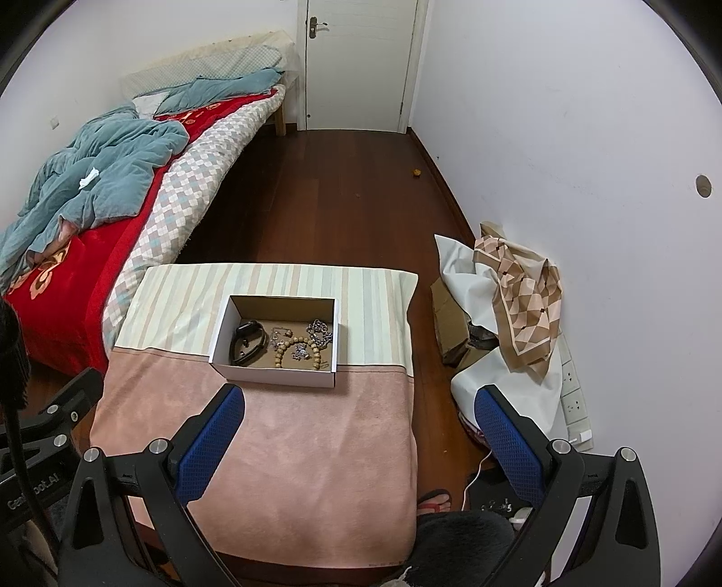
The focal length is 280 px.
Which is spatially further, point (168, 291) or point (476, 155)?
point (476, 155)

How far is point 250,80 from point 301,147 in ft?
2.189

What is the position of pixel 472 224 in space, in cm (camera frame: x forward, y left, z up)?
(123.5, -55.0, 40.2)

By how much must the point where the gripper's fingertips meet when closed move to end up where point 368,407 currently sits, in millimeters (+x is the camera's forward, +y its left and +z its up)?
(274, -14, -117)

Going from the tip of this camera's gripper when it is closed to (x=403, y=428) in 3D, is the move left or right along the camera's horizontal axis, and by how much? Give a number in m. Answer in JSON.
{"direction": "right", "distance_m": 0.066}

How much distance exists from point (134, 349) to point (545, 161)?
1.189 meters

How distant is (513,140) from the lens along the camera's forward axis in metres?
0.782

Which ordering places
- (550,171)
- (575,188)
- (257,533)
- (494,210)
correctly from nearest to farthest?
(257,533), (575,188), (550,171), (494,210)

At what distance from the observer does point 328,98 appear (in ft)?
5.841

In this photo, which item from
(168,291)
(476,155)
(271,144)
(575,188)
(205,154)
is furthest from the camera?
(271,144)

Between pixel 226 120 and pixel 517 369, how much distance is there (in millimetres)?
1559

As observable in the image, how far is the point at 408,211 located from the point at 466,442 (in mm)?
1145

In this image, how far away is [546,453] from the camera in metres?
0.062

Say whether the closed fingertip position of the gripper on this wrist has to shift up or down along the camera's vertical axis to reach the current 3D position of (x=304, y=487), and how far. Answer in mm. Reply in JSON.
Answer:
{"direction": "down", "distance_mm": 218}

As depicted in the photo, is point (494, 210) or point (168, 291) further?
point (494, 210)

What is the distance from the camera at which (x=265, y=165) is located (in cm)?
161.5

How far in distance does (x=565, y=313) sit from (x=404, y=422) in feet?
2.004

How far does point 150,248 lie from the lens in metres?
0.533

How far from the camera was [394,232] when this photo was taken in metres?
1.308

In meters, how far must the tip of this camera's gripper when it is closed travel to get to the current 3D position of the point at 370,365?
0.319

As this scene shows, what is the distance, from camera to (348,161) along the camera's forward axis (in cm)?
169.0

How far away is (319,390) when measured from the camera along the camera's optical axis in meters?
0.413

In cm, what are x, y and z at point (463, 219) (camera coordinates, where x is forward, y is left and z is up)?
(131.9, -53.7, 45.3)

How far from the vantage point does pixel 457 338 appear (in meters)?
0.807

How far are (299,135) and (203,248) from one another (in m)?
1.393

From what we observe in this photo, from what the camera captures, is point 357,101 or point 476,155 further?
point 357,101

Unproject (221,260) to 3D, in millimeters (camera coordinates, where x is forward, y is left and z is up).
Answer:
(1125, 616, 208)
